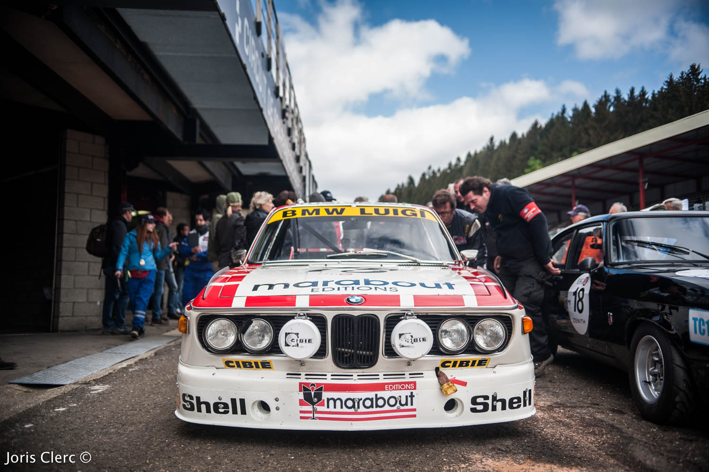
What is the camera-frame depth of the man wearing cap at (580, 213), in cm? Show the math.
Edge pixels: (570, 217), (588, 208)
Real size across the view ≈ 30.6 cm
Size in the image = √((588 - 570)² + (217 - 208)²) = 20 px
Focal length ≈ 530 px
Depth = focal length × real size / size in the image = 530 × 30.6 / 20 = 810.9 cm
